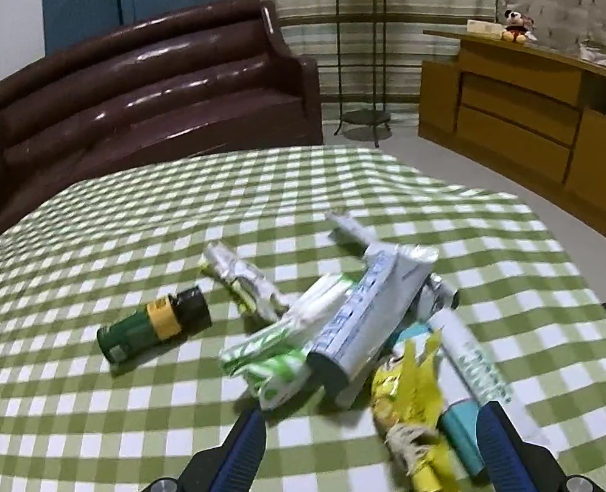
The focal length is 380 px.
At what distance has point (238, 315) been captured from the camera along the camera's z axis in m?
0.21

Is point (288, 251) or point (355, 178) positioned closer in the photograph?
point (288, 251)

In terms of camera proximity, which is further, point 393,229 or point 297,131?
point 297,131

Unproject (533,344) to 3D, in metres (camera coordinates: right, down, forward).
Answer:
(0.115, 0.046, 0.157)

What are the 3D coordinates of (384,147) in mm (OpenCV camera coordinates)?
(410, -529, 1905)

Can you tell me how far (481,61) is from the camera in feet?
4.57

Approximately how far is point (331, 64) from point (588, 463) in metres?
2.17

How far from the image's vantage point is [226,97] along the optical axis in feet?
6.19

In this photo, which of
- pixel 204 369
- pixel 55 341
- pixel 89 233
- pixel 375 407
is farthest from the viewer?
pixel 89 233

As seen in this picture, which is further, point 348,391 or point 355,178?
point 355,178

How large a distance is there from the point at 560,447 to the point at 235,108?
1.83 meters

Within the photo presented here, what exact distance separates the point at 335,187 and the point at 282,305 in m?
0.20

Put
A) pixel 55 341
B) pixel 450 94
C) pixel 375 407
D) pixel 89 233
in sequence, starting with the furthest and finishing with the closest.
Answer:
pixel 450 94, pixel 89 233, pixel 55 341, pixel 375 407

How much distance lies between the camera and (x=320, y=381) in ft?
0.55

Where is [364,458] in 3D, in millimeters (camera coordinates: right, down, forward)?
(23, 86, 133)

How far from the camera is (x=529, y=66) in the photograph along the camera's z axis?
1171 mm

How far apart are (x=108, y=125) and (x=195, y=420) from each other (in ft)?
6.36

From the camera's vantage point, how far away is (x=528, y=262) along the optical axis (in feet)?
0.68

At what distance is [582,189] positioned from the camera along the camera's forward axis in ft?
3.81

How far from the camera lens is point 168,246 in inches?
11.36

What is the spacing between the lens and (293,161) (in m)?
0.43

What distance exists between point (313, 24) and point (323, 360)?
7.460 feet

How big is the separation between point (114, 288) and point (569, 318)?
0.30 metres
